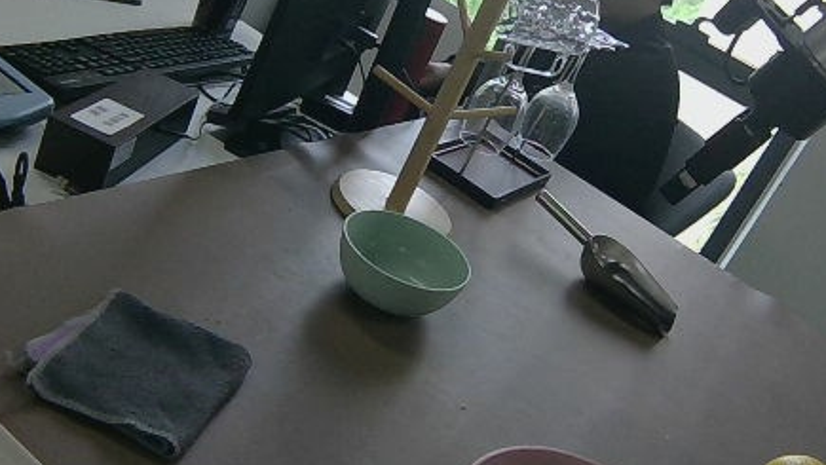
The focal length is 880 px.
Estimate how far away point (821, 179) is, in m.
2.339
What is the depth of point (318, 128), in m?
1.328
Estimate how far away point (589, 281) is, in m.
1.089
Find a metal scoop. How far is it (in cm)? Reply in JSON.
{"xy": [610, 268], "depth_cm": 108.8}
